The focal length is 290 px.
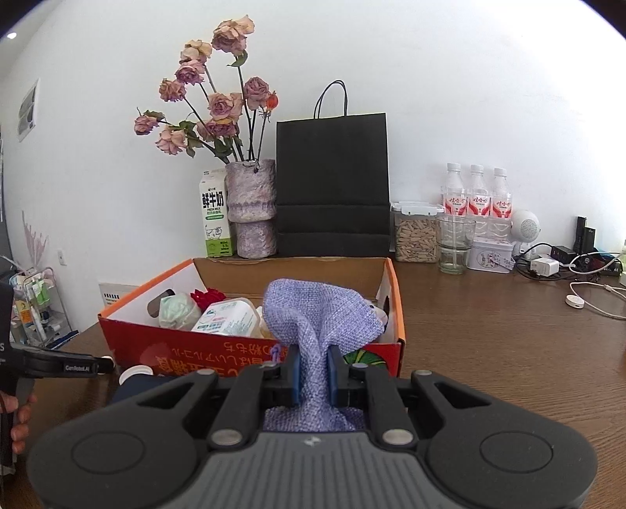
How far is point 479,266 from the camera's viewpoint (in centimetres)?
55.3

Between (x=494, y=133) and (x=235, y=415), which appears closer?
(x=235, y=415)

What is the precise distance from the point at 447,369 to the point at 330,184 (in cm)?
46.0

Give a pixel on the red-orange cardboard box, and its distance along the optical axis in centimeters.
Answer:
(250,352), 23.5 centimeters

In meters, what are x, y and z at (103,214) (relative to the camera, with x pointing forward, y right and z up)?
(0.958, -0.878, 0.284)

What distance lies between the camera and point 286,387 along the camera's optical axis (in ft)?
0.294

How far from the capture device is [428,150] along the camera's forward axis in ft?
2.019

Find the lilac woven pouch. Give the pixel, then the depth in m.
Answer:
(317, 313), 0.163 m

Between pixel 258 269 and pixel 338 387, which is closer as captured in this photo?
pixel 338 387

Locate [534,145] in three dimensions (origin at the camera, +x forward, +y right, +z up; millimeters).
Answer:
(522, 566, 352)

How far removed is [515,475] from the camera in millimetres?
36

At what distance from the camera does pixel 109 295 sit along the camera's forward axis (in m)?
1.104

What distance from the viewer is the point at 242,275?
18.47 inches

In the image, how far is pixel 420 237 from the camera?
59.6 centimetres

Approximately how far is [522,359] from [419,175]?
0.514 m

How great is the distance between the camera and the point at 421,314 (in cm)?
39.9

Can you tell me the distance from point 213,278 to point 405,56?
2.251 feet

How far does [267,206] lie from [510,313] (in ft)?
1.827

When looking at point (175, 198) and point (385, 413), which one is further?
point (175, 198)
